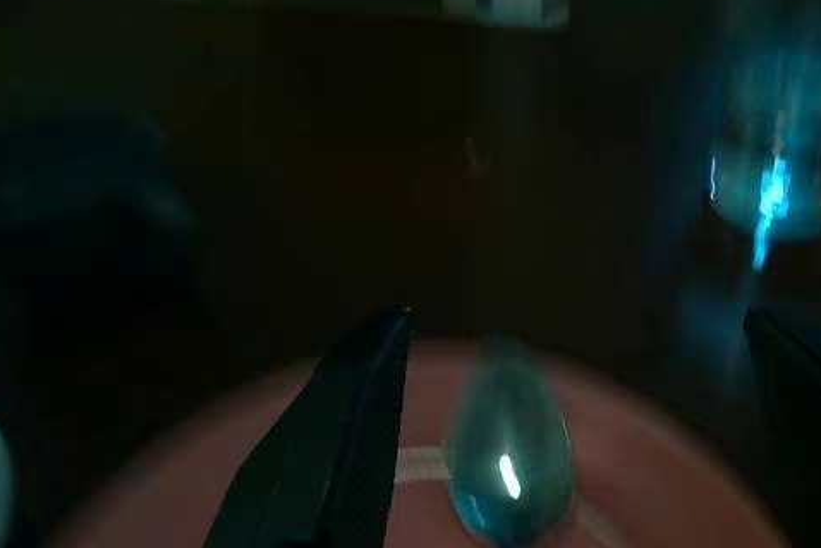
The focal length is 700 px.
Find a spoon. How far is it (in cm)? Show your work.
Pixel: (509, 452)
Edge pixels: (454, 504), (570, 494)
Apparent size = sqrt((570 - 454)^2 + (504 - 494)^2) = 116 px
Actual size ≈ 3.4 cm
Depth = focal length * actual size / apparent size = 700 * 3.4 / 116 = 20.5 cm
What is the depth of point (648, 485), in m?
0.200
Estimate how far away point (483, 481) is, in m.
0.194
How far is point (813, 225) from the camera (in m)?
0.343
